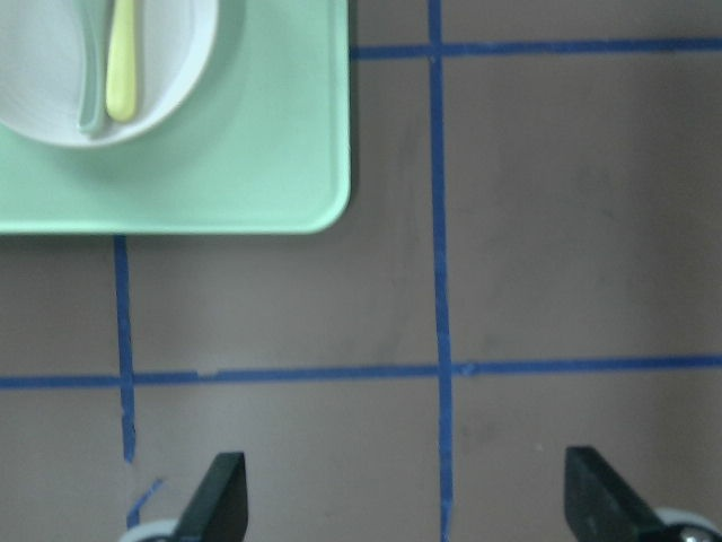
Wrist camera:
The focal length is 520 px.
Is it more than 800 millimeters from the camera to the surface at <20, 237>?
no

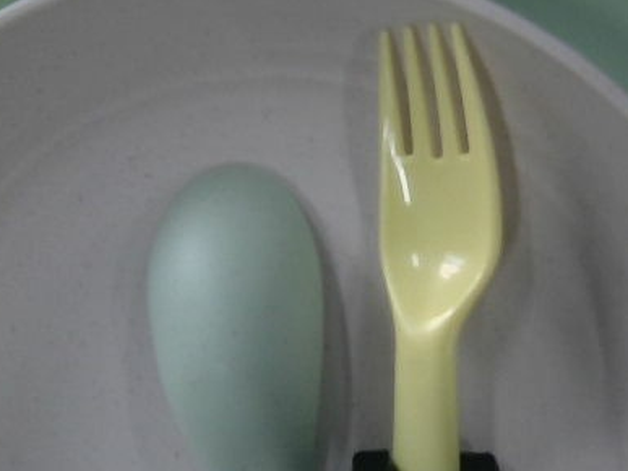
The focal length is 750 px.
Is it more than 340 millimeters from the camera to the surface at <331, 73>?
no

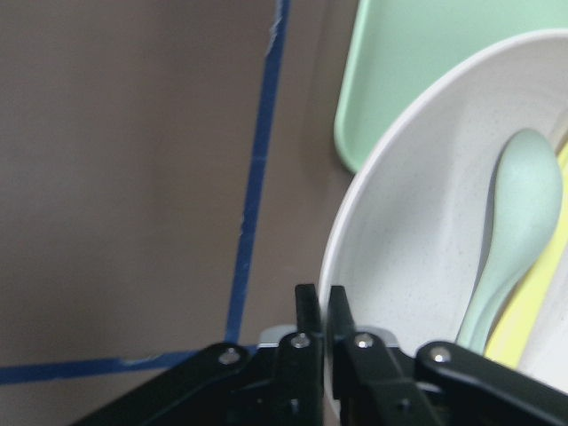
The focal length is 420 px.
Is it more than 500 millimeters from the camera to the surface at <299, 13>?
no

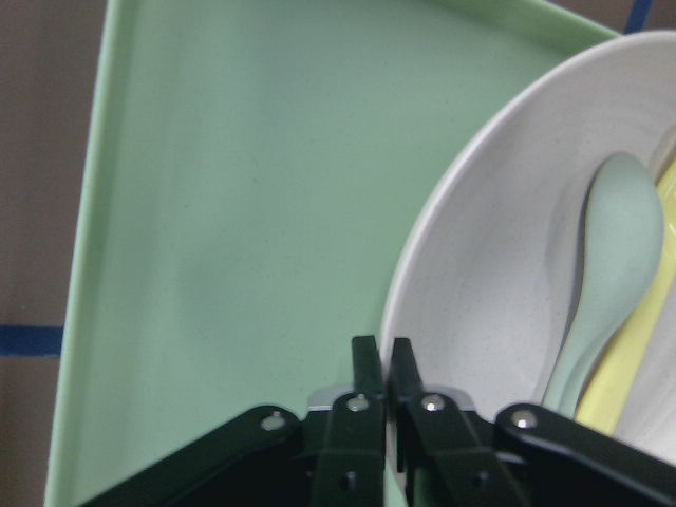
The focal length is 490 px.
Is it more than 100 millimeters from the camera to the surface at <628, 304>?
yes

